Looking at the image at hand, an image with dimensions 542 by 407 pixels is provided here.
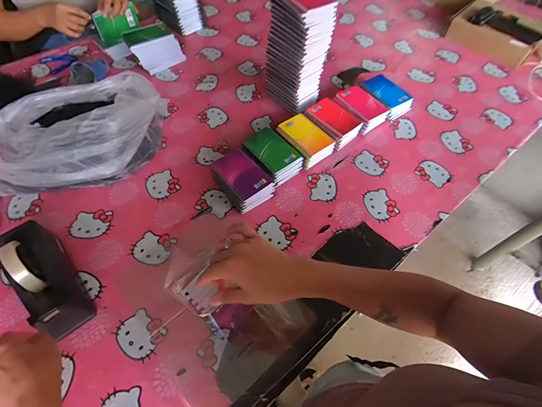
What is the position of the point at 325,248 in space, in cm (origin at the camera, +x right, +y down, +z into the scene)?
(11.9, 10.0, 65.8)

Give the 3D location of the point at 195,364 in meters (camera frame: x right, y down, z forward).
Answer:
(-0.132, 0.282, 0.524)

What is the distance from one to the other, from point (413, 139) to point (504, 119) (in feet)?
1.095

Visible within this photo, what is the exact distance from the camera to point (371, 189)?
0.744m

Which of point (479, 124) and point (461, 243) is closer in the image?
point (479, 124)

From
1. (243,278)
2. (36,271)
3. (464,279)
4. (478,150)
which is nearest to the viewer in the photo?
(243,278)

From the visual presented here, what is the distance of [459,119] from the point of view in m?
0.907

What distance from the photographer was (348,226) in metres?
0.686

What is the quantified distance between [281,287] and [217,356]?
0.260 metres

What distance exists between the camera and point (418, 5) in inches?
48.73

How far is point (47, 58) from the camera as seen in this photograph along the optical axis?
100.2cm

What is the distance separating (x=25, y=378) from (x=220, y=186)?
47.3 centimetres

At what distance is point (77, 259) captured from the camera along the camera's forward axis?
0.629 m

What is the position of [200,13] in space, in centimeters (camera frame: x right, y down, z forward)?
(-25.7, -69.0, 108.9)

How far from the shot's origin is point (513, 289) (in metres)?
1.697

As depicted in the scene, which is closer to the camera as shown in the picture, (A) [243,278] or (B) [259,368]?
(A) [243,278]

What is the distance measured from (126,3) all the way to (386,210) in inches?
40.68

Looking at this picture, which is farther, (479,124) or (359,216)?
(479,124)

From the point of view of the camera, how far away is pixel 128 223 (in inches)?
26.58

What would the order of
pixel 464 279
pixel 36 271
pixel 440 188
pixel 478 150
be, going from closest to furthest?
pixel 36 271
pixel 440 188
pixel 478 150
pixel 464 279

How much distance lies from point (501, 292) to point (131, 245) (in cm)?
195.3

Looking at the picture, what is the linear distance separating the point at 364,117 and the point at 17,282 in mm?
830

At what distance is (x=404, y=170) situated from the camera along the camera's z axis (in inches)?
30.61
